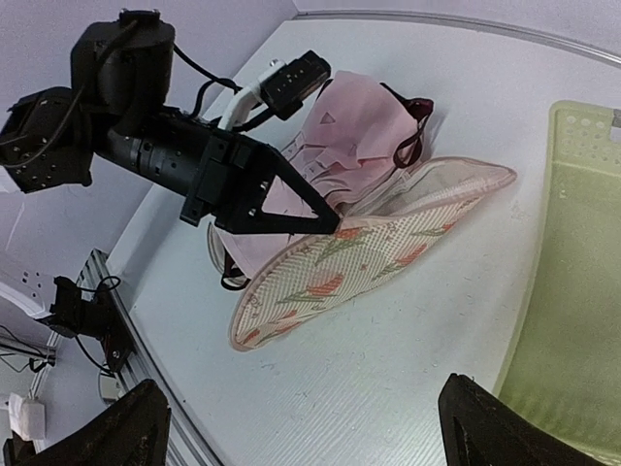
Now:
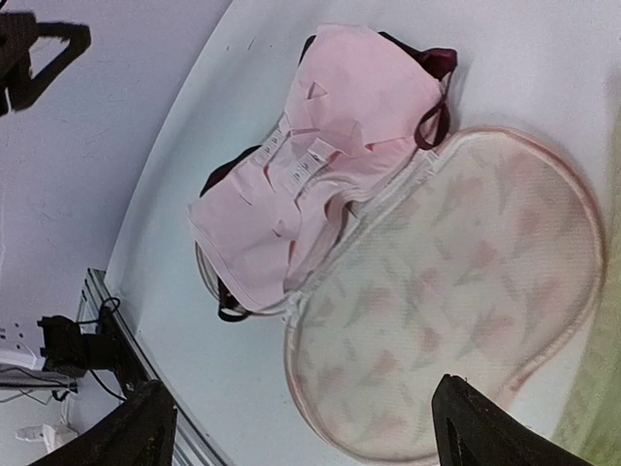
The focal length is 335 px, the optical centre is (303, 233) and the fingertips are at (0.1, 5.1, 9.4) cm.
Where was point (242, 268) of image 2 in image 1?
[248, 244]
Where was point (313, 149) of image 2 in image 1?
[320, 158]
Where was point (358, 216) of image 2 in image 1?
[345, 214]
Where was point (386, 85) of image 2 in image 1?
[379, 120]
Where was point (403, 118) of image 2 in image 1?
[388, 144]
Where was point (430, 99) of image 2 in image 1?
[409, 133]
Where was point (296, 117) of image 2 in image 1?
[309, 136]
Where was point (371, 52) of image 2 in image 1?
[371, 96]
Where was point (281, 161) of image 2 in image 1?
[294, 165]
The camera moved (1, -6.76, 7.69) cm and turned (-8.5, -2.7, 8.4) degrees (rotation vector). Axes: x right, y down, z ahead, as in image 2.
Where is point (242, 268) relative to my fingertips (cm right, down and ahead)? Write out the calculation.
Match in image 1: (248, 244)
Lens distortion: small
Corrected for the turn = (248, 244) rotated by (8.5, 2.7, -8.4) degrees = (262, 201)
Parallax in y = 201 - 268 = -67 px
Pixels from centre = 201 - 233 = -32 px
Depth = (focal length * move down - pixels from centre * move ahead) / parallax = (335 * (-6.76) - (-32) * 7.69) / (-67) = (-2264.6 - (-246.08)) / (-67) = -2018.52 / (-67) = 30.1 cm
Right of the camera = (x - centre x) * depth / focal length = (242 - 303) * 30.1 / 335 = -5.5 cm
Down from the camera = (y - centre y) * depth / focal length = (268 - 233) * 30.1 / 335 = 3.1 cm
From the fingertips = (right, down, depth) - fingertips = (-5.5, 3.1, 30.1) - (0.1, 5.1, 9.4) = (-5.6, -2.0, 20.7) cm
Would closing now pinch that exact spot? no
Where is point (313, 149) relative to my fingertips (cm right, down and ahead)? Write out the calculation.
Match in image 1: (320, 158)
Lens distortion: small
Corrected for the turn = (320, 158) rotated by (8.5, 2.7, -8.4) degrees = (322, 100)
Parallax in y = 100 - 149 = -49 px
Pixels from centre = 100 - 233 = -133 px
Depth = (focal length * move down - pixels from centre * move ahead) / parallax = (335 * (-6.76) - (-133) * 7.69) / (-49) = (-2264.6 - (-1022.77)) / (-49) = -1241.83 / (-49) = 25.3 cm
Right of the camera ≈ 0.8 cm
Down from the camera ≈ -6.6 cm
From the fingertips = (right, down, depth) - fingertips = (0.8, -6.6, 25.3) - (0.1, 5.1, 9.4) = (0.7, -11.7, 15.9) cm
Would closing now pinch that exact spot? no
